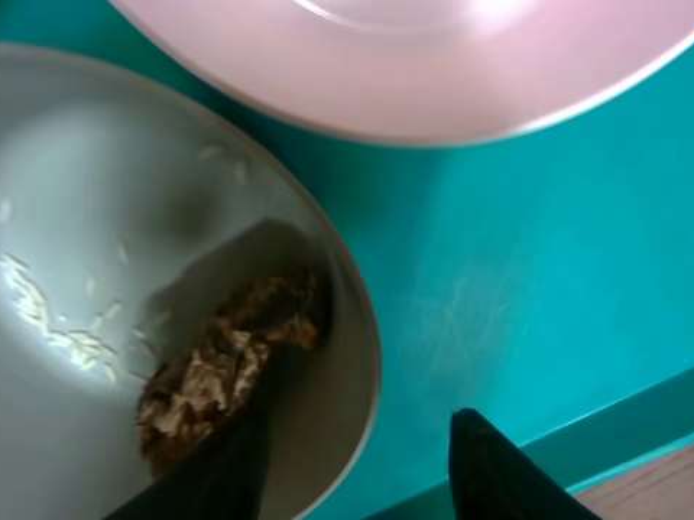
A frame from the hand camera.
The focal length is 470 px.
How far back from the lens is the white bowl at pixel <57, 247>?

12.6 cm.

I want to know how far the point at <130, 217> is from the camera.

12.4 cm.

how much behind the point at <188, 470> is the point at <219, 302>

6.6 cm.

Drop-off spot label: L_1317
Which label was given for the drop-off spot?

The drop-off spot's label is L_1317.

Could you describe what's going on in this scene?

A grey bowl holding a crumpled brown item and some scattered pale grains sits on a teal surface, with a pink dish nearby. Two dark gripper fingers reach in from the bottom edge, and a bit of wood-like surface shows in the lower right corner.

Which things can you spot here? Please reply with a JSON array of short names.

["grey bowl", "crumpled brown item", "pale rice-like grains", "pink dish", "teal tray-like surface", "dark gripper fingers", "wood-like surface"]

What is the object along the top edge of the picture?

It's a pink dish, such as a bowl or plate, that is only partly in view.

